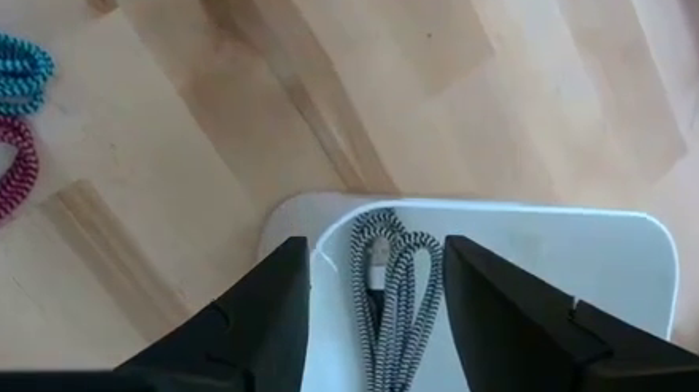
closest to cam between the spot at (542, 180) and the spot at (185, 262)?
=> the spot at (185, 262)
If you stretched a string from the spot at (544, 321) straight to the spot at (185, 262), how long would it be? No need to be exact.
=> approximately 16 cm
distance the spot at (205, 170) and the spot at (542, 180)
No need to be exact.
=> approximately 16 cm
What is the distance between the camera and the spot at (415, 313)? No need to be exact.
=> approximately 22 cm
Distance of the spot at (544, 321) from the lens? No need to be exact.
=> approximately 7 cm
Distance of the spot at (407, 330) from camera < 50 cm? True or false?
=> true
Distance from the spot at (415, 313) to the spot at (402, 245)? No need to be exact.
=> approximately 3 cm
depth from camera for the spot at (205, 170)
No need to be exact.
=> approximately 20 cm
